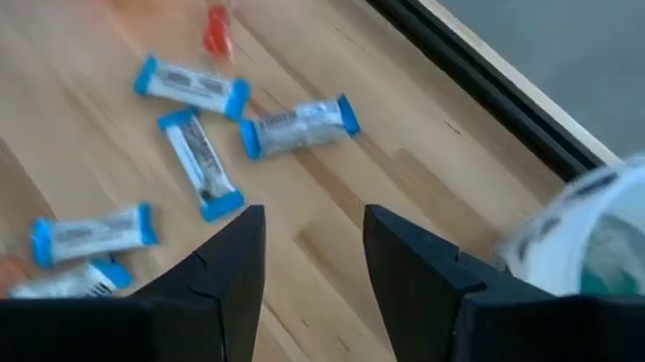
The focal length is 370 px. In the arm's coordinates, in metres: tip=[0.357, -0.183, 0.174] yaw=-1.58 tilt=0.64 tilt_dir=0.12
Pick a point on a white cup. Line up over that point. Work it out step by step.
White cup: at (588, 225)
Spot straight below the gripper: (321, 244)
Gap right in the image ≈ 0.121 m
Gap up in the image ≈ 0.004 m
Image right, in the arm's axes = (cos(yaw), sin(yaw)) = (cos(-1.58), sin(-1.58)) = (-0.009, -1.000)
Image up, in the arm's axes = (-sin(yaw), cos(yaw)) = (1.000, -0.009)
Move = gap right × image right + gap up × image up = 0.121 × (-0.009, -1.000) + 0.004 × (1.000, -0.009) = (0.003, -0.121) m
New position = tip + move = (0.357, -0.183) + (0.003, -0.121) = (0.360, -0.304) m
Distance to move = √(0.003² + (-0.121)²) = 0.121 m
Lined up to begin with (within 0.02 m)? 0.121 ≥ 0.02, so no
